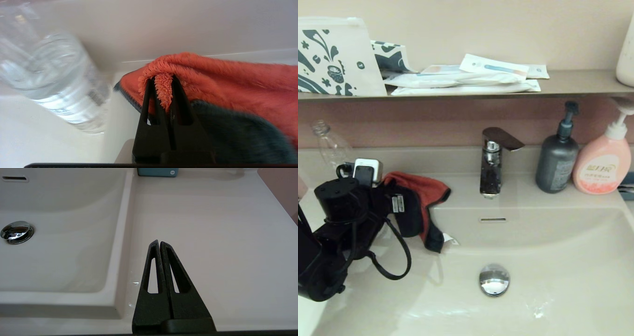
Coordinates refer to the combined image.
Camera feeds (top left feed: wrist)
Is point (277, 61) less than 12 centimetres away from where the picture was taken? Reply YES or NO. NO
